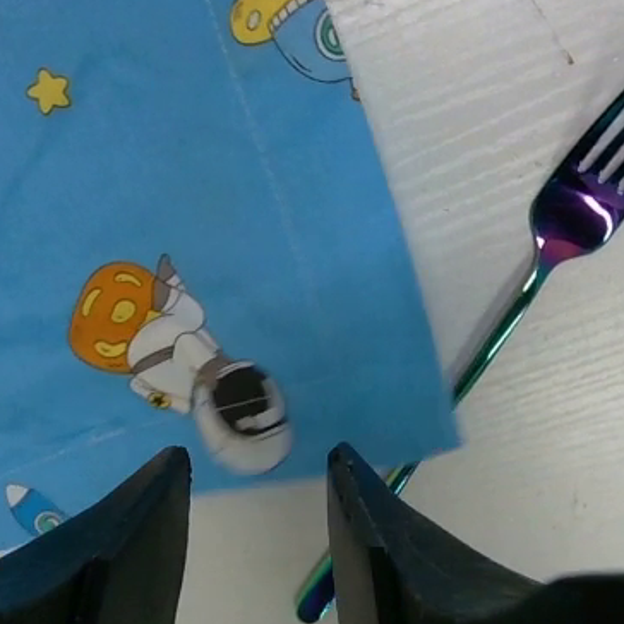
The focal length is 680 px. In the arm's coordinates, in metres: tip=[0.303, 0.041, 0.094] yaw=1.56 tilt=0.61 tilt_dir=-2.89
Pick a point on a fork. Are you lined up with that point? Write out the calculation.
Fork: at (578, 211)
Spot straight below the gripper: (303, 371)
Error right in the picture ≈ 0.077 m
Error up in the picture ≈ 0.050 m
Picture right, in the arm's axes = (cos(yaw), sin(yaw)) = (cos(1.56), sin(1.56)) = (0.011, 1.000)
Picture up, in the arm's axes = (-sin(yaw), cos(yaw)) = (-1.000, 0.011)
Move = error right · picture right + error up · picture up = 0.077 · (0.011, 1.000) + 0.050 · (-1.000, 0.011) = (-0.049, 0.078) m
Goal = tip + move = (0.303, 0.041) + (-0.049, 0.078) = (0.254, 0.119) m
Distance to move = √((-0.049)² + 0.078²) = 0.092 m
Lined up (within 0.02 m)? 0.092 ≥ 0.02, so no
